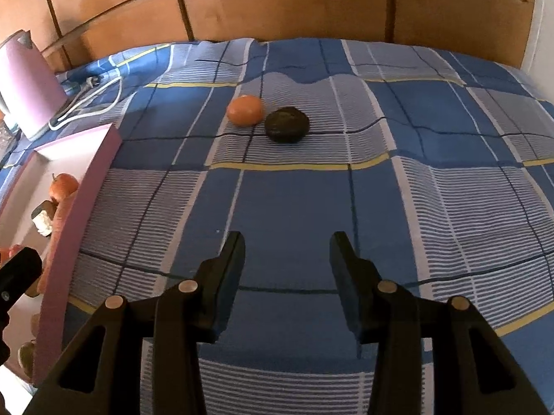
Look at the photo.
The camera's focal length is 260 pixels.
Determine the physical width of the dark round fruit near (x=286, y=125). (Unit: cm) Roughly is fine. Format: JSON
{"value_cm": 4}
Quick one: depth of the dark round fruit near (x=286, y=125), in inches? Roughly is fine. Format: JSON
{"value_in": 9}
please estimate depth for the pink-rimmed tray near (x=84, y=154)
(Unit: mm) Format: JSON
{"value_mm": 258}
